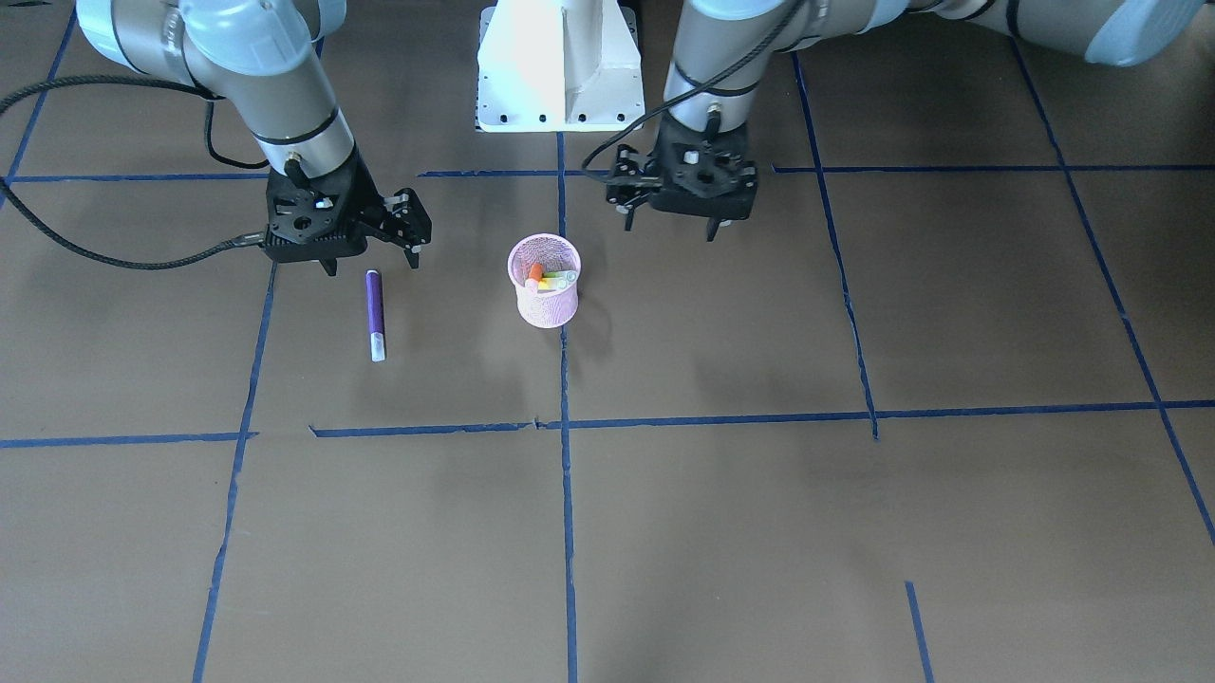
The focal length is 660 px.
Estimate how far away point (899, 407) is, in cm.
86.1
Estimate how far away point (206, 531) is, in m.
0.760
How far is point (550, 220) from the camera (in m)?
0.958
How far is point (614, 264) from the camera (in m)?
0.937
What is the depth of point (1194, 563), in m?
0.795
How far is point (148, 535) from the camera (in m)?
0.759
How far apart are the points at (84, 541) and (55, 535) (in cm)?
3.2
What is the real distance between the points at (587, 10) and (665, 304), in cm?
43.4
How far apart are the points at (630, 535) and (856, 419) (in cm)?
33.1
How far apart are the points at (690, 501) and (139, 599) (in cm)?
63.5
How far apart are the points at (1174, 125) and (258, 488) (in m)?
1.500
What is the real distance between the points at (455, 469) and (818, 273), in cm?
57.3
